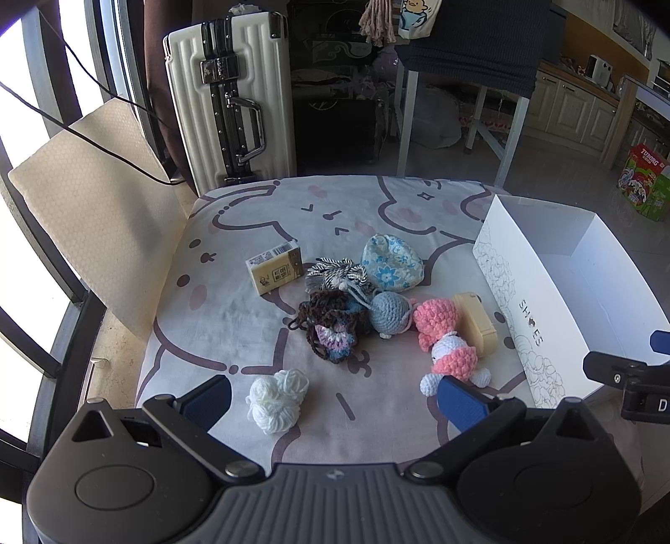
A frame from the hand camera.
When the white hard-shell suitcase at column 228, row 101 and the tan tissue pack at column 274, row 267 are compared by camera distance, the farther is the white hard-shell suitcase.
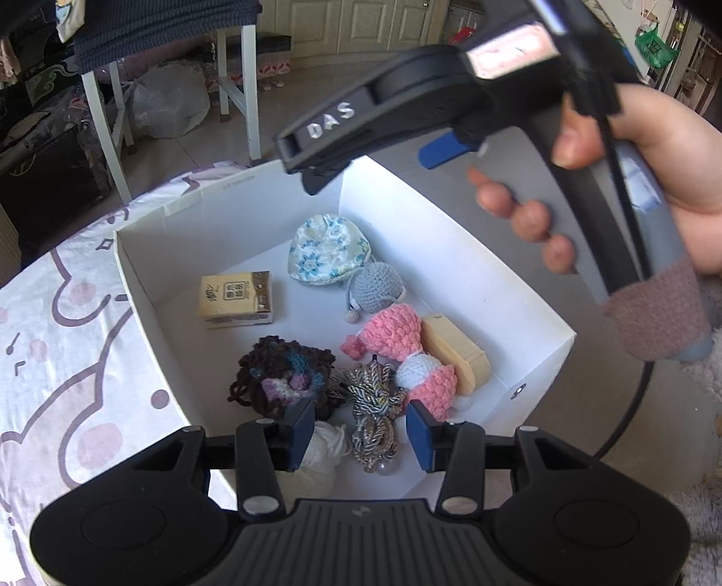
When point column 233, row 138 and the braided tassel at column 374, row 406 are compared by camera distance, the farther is point column 233, row 138.
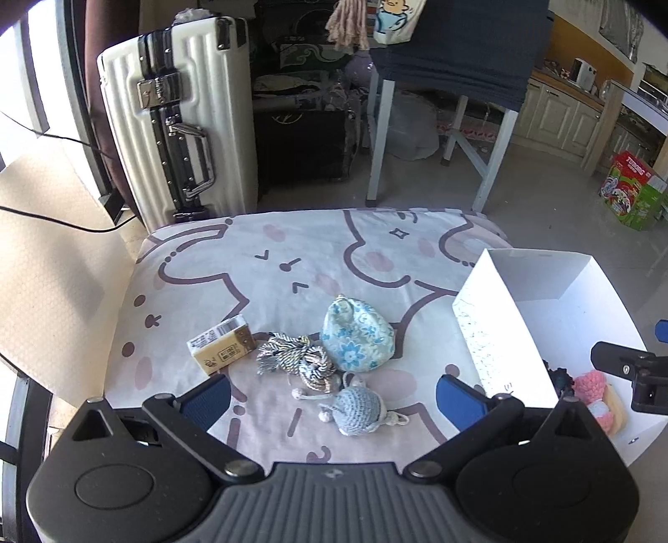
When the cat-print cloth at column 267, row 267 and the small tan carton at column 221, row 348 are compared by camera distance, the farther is the cat-print cloth.
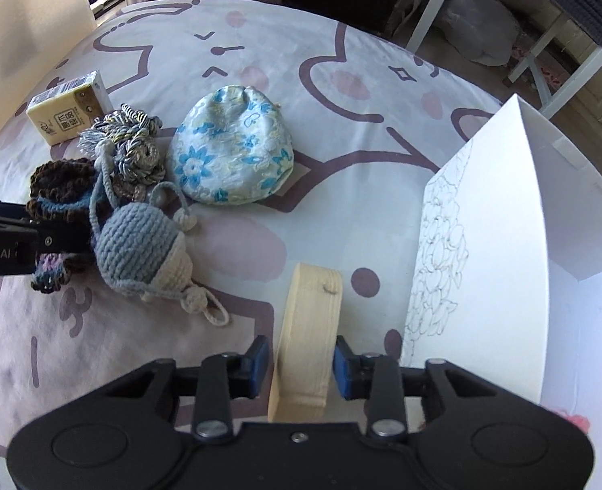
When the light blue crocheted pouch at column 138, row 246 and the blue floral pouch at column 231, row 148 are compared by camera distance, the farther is the blue floral pouch.
